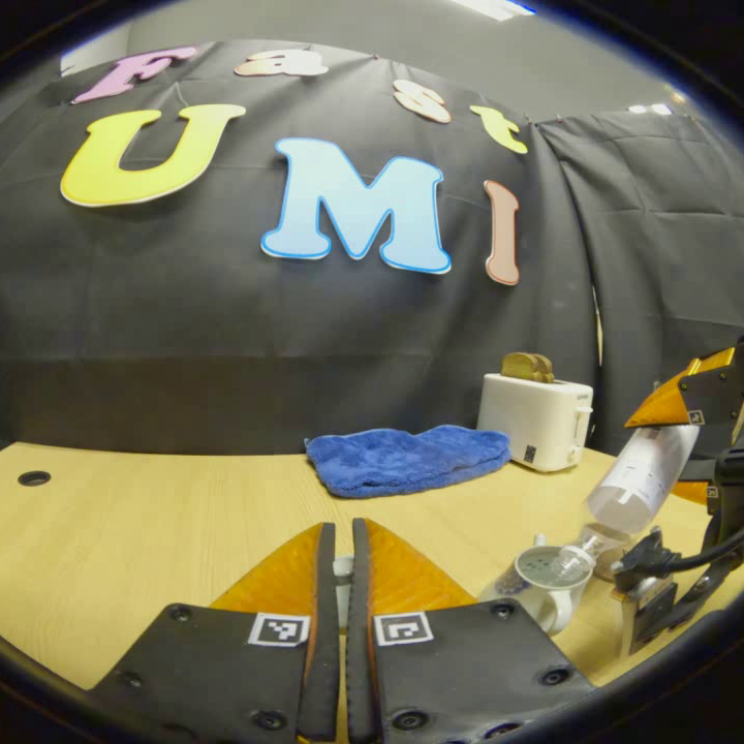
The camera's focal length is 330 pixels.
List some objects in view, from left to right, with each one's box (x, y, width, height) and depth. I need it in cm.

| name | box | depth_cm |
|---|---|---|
| blue letter M | [261, 137, 190, 137] | 54.6 |
| blue towel | [305, 425, 205, 73] | 53.8 |
| white toaster | [476, 373, 117, 98] | 52.1 |
| brown letter I | [484, 180, 36, 105] | 75.5 |

